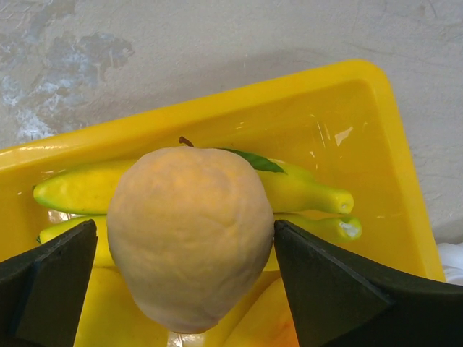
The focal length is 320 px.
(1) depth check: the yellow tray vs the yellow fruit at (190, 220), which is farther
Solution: the yellow tray
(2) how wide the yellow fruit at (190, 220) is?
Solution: 65 mm
